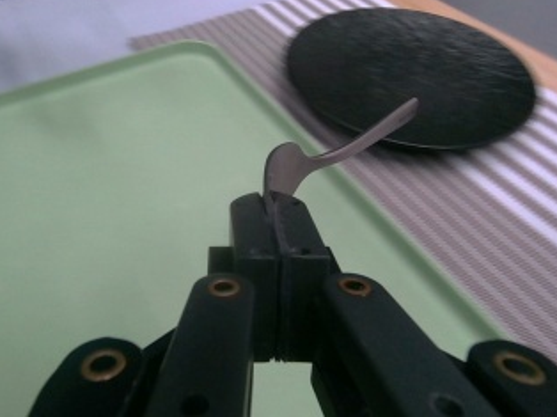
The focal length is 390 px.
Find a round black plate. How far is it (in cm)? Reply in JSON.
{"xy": [424, 71], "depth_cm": 34.3}
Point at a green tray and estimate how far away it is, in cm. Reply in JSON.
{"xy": [75, 212], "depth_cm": 26.0}
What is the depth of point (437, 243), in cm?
24.4
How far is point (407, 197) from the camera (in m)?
0.268
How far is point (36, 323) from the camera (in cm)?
21.2
